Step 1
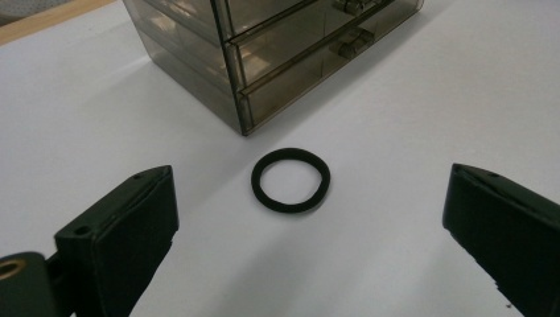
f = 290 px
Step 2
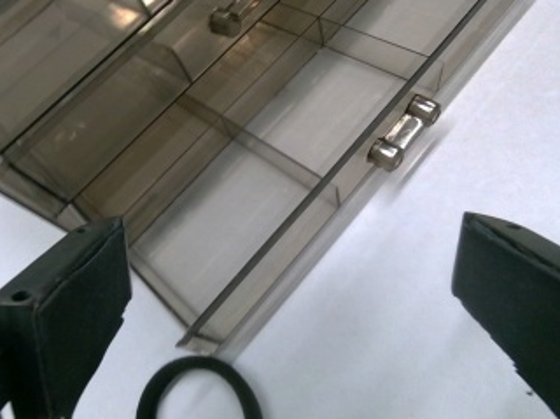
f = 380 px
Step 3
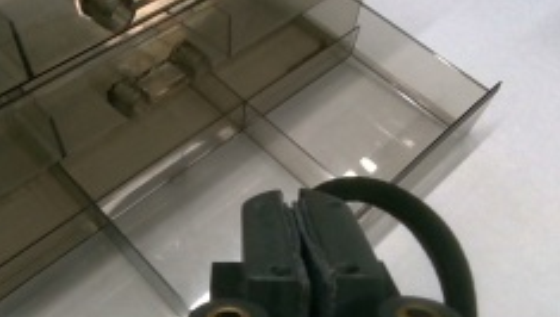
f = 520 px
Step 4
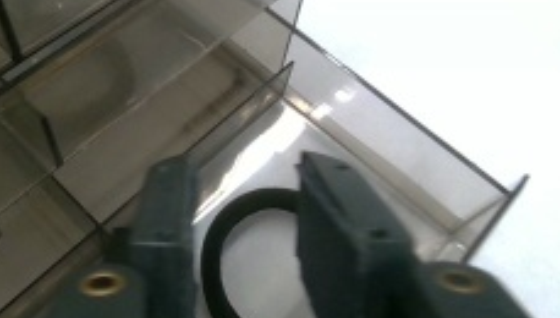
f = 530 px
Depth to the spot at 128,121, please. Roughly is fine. 15 cm
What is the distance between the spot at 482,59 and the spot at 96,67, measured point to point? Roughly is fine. 15 cm
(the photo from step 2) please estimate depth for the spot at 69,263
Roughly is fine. 7 cm
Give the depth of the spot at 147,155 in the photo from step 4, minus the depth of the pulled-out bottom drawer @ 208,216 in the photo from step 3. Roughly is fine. -5 cm
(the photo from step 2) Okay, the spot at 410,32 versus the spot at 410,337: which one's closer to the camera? the spot at 410,337
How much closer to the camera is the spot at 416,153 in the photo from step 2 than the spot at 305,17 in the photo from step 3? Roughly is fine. 6 cm
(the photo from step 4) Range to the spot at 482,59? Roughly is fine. 20 cm
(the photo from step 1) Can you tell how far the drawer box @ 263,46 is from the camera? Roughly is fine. 16 cm
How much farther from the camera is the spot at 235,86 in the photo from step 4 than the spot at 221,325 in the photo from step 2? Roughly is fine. 2 cm
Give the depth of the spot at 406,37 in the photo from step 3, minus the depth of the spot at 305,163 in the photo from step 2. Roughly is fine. 6 cm
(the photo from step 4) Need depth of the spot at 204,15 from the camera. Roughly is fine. 12 cm
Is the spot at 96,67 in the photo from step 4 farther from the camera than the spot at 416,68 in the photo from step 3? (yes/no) no
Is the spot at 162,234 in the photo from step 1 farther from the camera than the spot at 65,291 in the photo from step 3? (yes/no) no
